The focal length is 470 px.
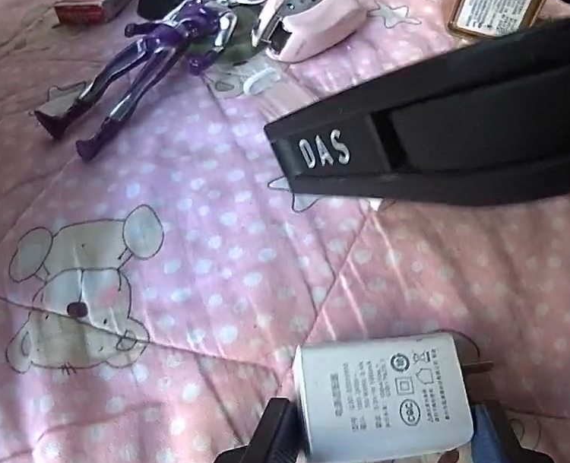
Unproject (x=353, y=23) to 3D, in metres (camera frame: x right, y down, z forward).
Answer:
(0.030, -0.104, 0.218)

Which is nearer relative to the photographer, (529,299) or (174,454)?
(174,454)

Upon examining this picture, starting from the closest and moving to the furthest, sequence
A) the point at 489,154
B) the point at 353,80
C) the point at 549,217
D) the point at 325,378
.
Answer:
the point at 489,154 → the point at 325,378 → the point at 549,217 → the point at 353,80

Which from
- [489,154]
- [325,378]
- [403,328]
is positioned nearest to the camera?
[489,154]

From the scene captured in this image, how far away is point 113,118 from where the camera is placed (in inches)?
6.97

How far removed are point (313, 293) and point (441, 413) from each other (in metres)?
0.06

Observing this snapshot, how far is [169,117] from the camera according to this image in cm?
18.7

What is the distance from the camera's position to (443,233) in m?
0.16

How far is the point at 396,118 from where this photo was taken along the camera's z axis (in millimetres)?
62

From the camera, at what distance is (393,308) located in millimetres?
142

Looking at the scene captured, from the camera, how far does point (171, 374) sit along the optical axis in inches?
5.09

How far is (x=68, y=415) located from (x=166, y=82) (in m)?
0.14

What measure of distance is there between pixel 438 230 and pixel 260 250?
6.2cm

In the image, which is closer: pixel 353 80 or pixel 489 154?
pixel 489 154

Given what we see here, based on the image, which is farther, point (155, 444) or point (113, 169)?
point (113, 169)

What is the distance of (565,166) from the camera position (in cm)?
5.0

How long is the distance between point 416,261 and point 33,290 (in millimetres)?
131

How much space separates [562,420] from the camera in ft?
0.39

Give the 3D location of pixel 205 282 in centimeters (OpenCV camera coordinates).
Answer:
(-2.5, 1.5, 14.6)

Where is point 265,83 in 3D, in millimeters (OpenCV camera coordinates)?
(-10, -65, 201)

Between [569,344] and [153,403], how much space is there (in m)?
0.14

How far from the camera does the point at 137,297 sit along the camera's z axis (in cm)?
14.3

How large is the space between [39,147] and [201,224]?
0.09m
